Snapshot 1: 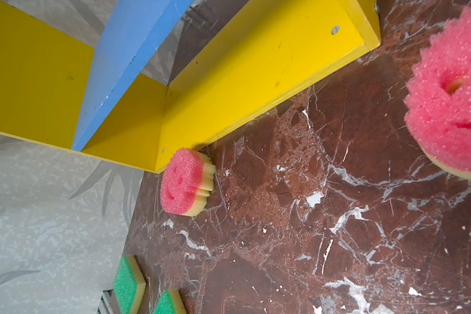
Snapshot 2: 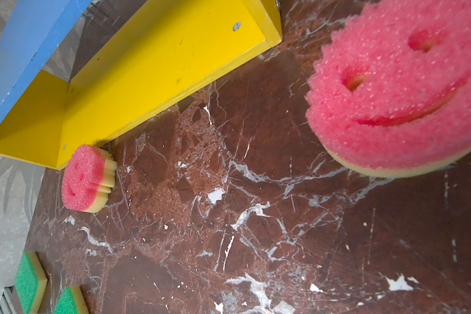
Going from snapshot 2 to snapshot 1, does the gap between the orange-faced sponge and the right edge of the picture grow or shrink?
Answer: shrink
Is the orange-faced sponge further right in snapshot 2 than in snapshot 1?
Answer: no
